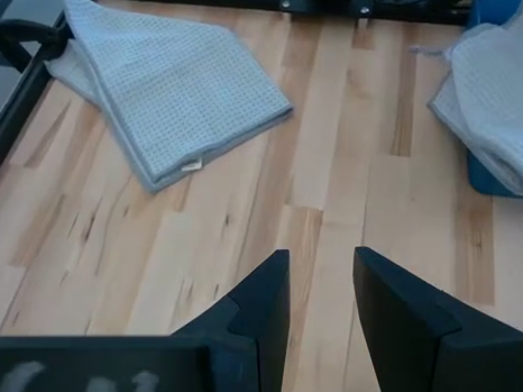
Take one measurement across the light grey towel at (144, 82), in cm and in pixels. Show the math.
Actual size ~ 18.8 cm
Edges: (106, 114), (213, 25)
Size in pixels = sqrt((213 - 106)**2 + (114 - 25)**2) = 139 px
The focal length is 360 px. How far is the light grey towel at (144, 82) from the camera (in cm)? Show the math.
Depth = focal length * actual size / size in pixels = 360 * 18.8 / 139 = 48.7 cm
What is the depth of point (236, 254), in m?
0.385
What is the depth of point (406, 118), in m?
0.439
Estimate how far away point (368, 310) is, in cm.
9.1
